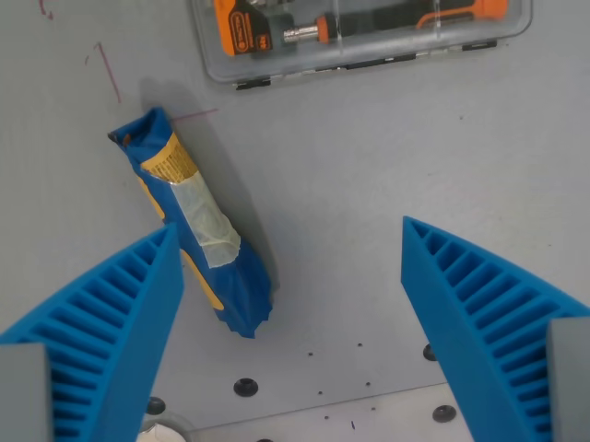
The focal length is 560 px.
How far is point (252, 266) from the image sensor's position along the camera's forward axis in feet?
1.129

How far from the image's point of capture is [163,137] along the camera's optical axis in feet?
0.992

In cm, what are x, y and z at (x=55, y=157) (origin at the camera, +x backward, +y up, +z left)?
(-33.1, 3.2, 14.4)

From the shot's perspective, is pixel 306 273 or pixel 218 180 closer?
pixel 218 180

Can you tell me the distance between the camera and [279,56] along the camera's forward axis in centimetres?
29.0

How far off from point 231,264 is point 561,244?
8.96 inches

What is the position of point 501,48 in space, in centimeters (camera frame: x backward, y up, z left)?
(-31.1, 9.4, -12.7)

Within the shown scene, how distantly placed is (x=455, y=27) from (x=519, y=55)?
2.19 inches

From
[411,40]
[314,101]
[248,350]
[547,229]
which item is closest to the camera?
[411,40]

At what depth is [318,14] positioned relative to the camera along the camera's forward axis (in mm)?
283

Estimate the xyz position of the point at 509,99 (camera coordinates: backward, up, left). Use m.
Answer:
(-0.322, 0.066, -0.137)

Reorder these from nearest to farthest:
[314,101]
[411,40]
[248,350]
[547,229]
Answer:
[411,40] < [314,101] < [547,229] < [248,350]

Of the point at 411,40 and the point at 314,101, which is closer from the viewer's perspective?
the point at 411,40

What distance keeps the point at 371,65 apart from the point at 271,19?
6.3 centimetres

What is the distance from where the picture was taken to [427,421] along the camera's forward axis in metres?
0.419

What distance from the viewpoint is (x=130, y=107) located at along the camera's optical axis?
321 mm

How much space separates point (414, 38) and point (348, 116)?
6.1 centimetres

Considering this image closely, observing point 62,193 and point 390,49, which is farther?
point 62,193

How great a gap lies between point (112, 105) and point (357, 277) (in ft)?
0.644

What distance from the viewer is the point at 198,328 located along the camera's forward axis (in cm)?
38.2

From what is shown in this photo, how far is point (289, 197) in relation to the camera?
345 mm

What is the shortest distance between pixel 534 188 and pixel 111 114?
0.274m

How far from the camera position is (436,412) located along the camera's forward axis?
0.415m
